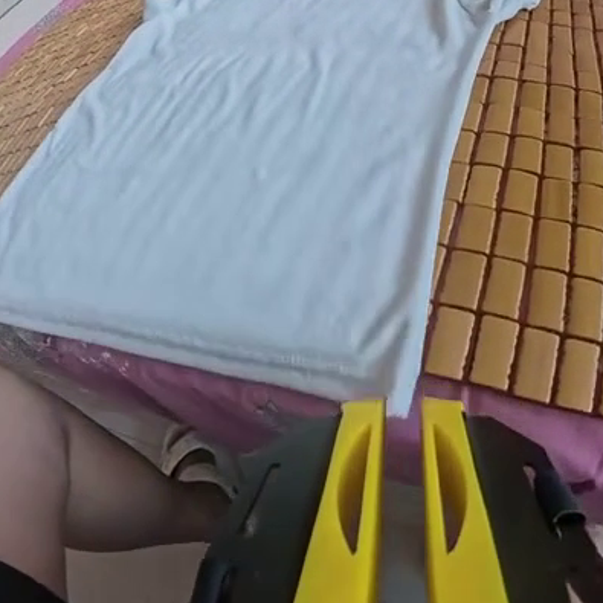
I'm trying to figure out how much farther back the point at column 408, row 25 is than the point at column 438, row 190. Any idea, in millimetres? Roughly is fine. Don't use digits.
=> One hundred fifty-three millimetres.
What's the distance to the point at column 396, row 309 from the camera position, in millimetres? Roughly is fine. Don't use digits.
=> Two hundred thirty-six millimetres.
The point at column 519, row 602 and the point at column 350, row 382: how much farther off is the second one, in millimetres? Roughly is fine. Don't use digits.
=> One hundred eighty-four millimetres.
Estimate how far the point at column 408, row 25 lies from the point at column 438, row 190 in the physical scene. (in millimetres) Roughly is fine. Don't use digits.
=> Two hundred eighty-two millimetres.
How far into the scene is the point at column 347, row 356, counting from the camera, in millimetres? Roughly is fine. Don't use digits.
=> Two hundred thirty-five millimetres.
